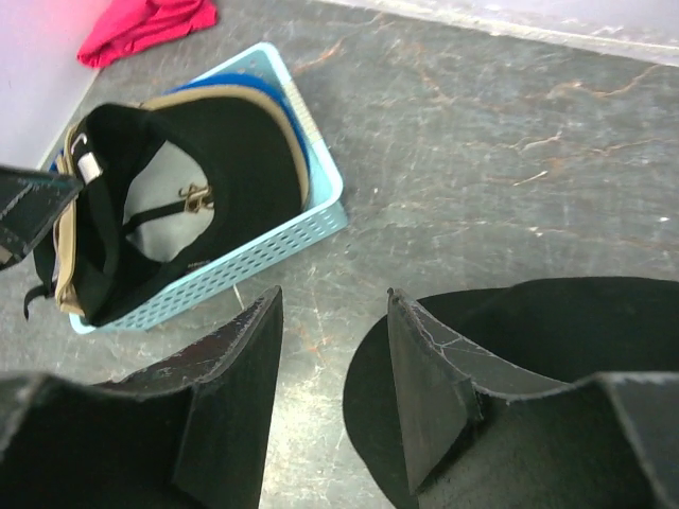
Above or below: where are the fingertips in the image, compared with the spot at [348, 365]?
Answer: above
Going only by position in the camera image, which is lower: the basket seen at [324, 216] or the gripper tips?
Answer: the gripper tips
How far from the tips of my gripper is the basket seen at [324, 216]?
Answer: 9.8 inches
